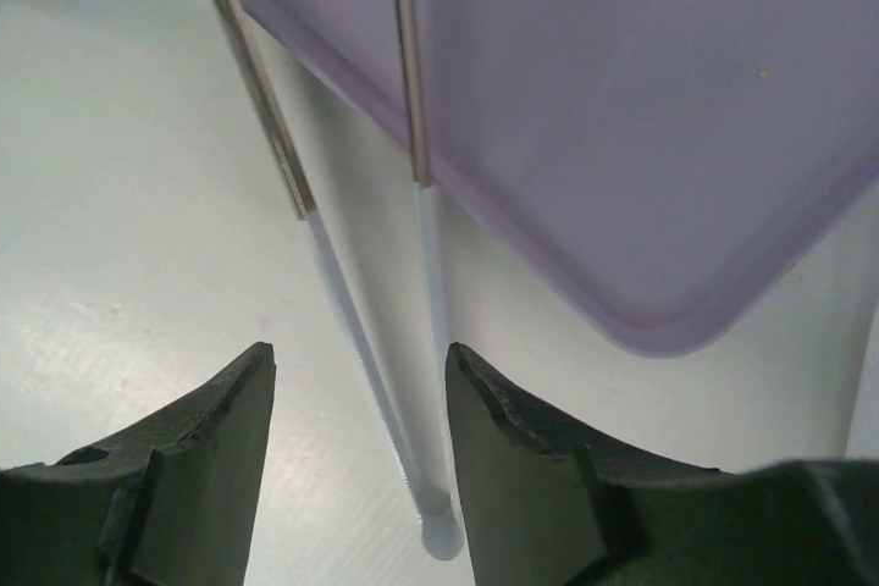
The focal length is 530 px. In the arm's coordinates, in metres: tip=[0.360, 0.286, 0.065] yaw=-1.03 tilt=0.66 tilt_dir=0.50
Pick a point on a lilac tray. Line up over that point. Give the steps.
Lilac tray: pixel (654, 127)
Going straight down, the gripper lands at: (357, 303)
Gap right in the picture ≈ 0.110 m
Gap up in the picture ≈ 0.066 m
Picture right, in the arm's axes = (cos(yaw), sin(yaw)) = (cos(-1.03), sin(-1.03)) = (0.515, -0.857)
Picture up, in the arm's axes = (-sin(yaw), cos(yaw)) = (0.857, 0.515)
Move = gap right × picture right + gap up × picture up = 0.110 × (0.515, -0.857) + 0.066 × (0.857, 0.515) = (0.113, -0.060) m
Goal = tip + move = (0.360, 0.286) + (0.113, -0.060) = (0.473, 0.226) m
Distance to move = √(0.113² + (-0.060)²) = 0.128 m
Lined up before moving (within 0.02 m)? 0.128 ≥ 0.02, so no
